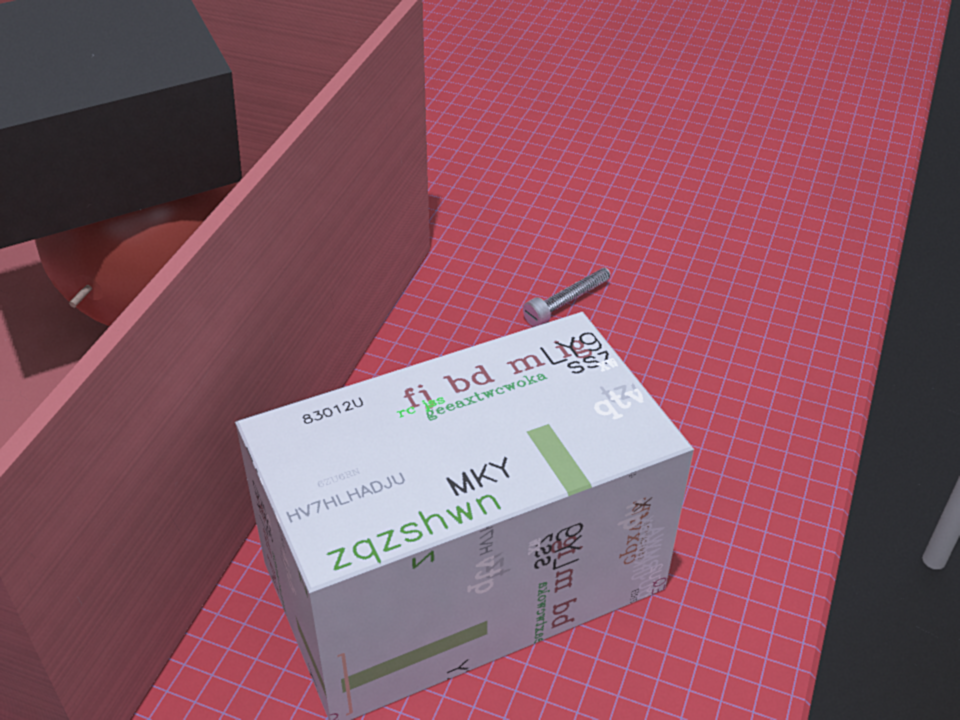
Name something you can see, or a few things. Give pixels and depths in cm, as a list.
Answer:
- box (463, 509): 31.1 cm

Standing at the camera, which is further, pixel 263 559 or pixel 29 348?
pixel 29 348

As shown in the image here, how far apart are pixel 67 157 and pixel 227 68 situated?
58mm

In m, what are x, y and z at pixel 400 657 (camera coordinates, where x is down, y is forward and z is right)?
(0.087, 0.331, -0.023)

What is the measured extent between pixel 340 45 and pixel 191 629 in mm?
227

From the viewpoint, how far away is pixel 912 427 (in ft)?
5.308

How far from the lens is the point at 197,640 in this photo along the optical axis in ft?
1.188

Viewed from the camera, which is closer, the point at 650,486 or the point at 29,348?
the point at 650,486

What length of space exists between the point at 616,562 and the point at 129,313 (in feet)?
0.535

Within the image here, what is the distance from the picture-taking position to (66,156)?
1.188ft

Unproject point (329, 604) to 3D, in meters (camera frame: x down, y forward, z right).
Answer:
(0.064, 0.299, -0.040)

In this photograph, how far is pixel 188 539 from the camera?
0.348m

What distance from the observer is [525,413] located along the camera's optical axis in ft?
1.106

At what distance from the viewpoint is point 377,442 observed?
328 millimetres

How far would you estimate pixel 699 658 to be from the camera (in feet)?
1.177

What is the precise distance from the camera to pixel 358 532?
305mm

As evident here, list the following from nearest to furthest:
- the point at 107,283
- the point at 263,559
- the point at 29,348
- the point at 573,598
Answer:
the point at 573,598 < the point at 263,559 < the point at 107,283 < the point at 29,348

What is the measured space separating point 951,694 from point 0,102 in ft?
4.188
